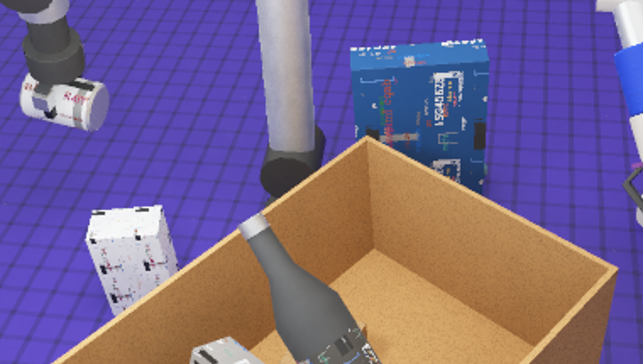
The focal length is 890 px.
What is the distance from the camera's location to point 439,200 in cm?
120.3

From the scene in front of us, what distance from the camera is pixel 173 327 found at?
1115mm

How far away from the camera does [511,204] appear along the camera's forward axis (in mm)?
1445

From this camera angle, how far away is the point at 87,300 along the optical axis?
1.366 metres

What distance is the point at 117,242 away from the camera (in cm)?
123.6

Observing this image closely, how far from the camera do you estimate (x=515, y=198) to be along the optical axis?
1454 millimetres

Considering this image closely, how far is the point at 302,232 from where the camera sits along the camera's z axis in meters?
1.231

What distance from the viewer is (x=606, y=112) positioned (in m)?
1.603

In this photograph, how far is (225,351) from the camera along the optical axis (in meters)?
1.066

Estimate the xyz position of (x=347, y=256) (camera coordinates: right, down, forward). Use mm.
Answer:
(40, 113, 1346)

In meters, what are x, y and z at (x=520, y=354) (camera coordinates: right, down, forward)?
(0.274, 0.238, 1.215)
